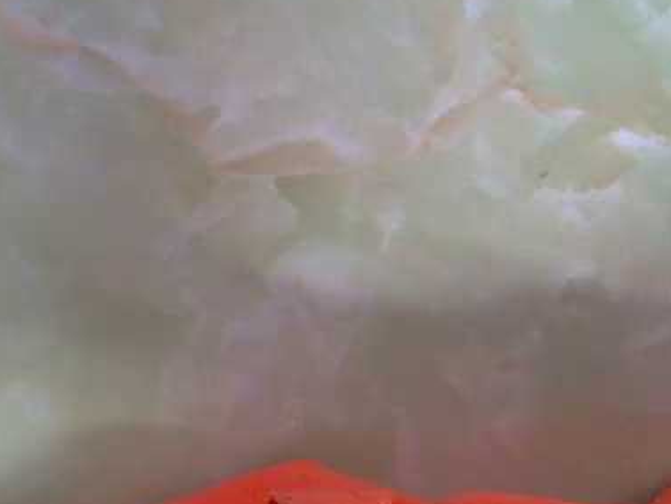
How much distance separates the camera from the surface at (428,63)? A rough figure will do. That's 15 cm.
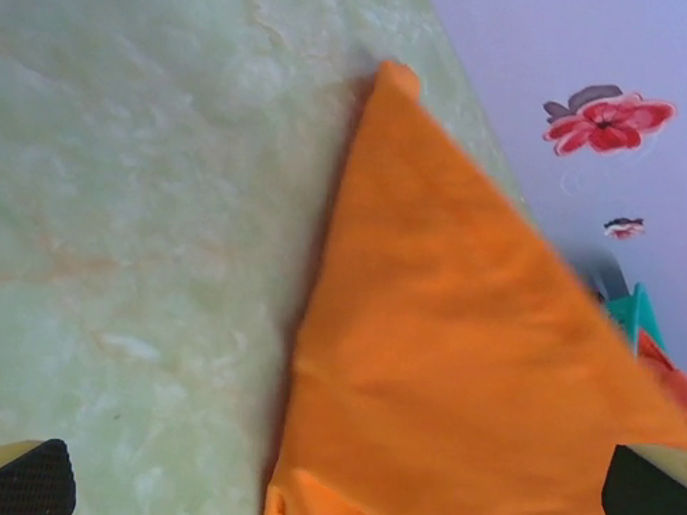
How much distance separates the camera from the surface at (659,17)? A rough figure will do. That's 48 cm.
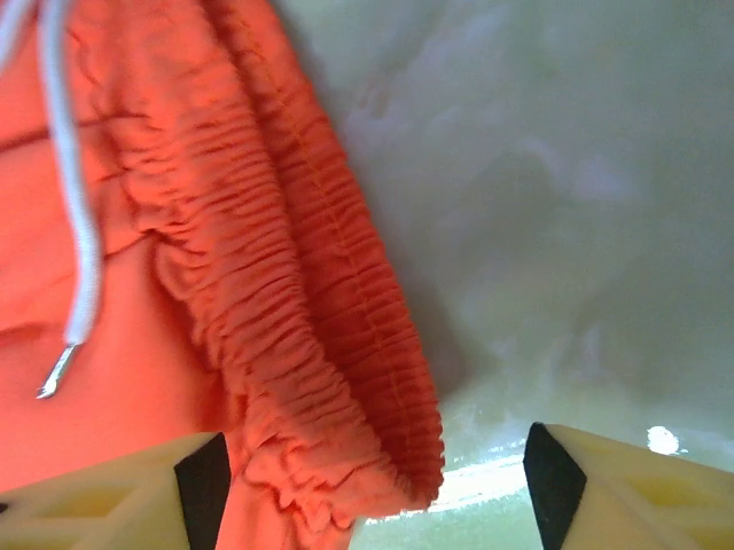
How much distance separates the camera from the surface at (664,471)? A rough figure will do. That's 7 cm.
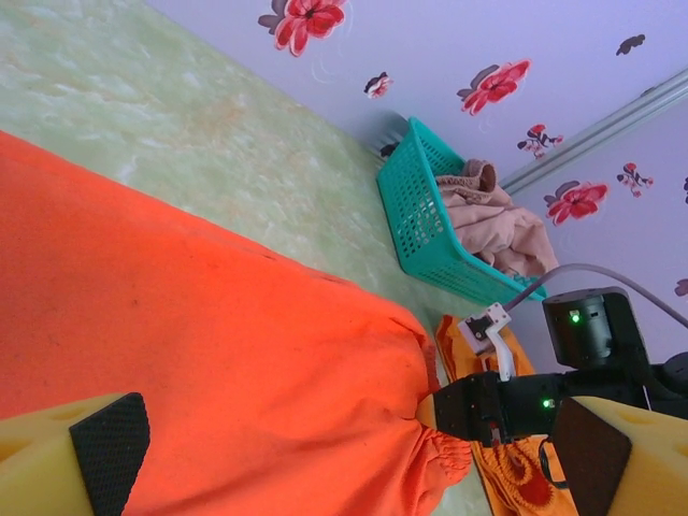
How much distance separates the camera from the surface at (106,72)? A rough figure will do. That's 37 cm.
